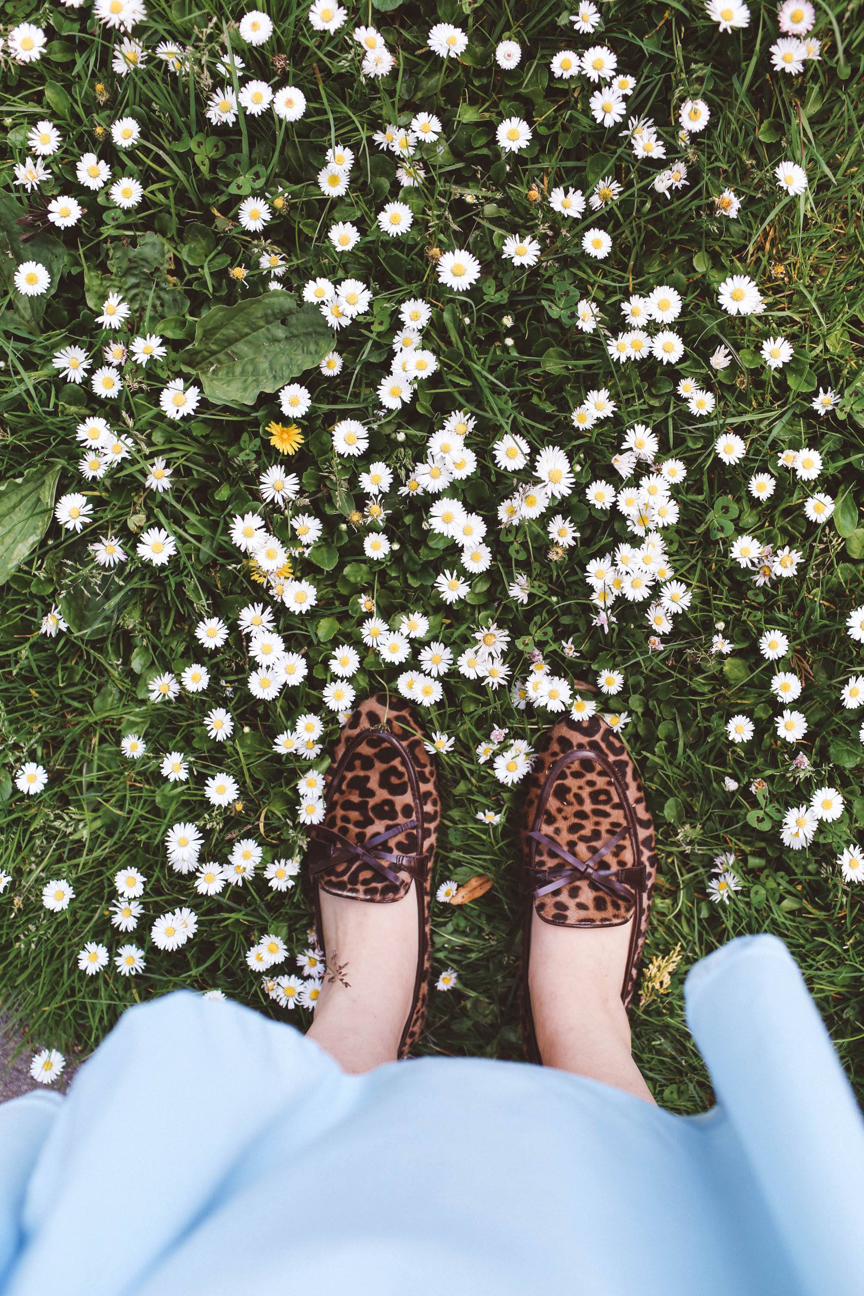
**Question:** Tell me how far into the scene the leopard print loafer located at (380, 826) sits, measured from the camera.
**Answer:** 75.8 centimetres

**Question:** Under 31 centimetres from the camera, the plantain leaf located at (255, 346)?
**Answer:** no

**Question:** Is the separation between the point at (293, 340) and the camera under 53 centimetres?
**Answer:** no

**Question:** Looking at this photo, what's the depth of the point at (563, 553)?
**Answer:** 71.3 centimetres

